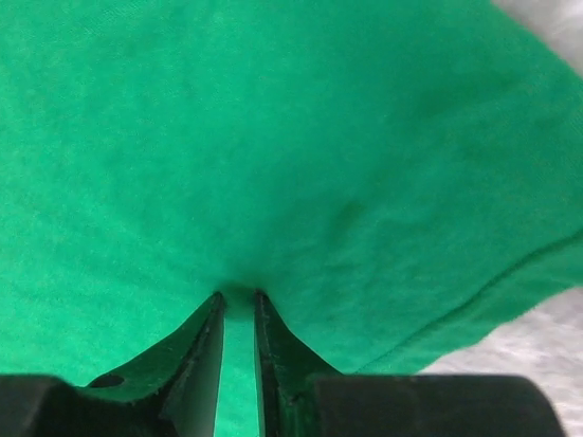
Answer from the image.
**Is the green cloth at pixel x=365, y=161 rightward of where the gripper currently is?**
Yes

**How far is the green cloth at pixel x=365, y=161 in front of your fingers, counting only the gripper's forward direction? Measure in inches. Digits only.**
0.4

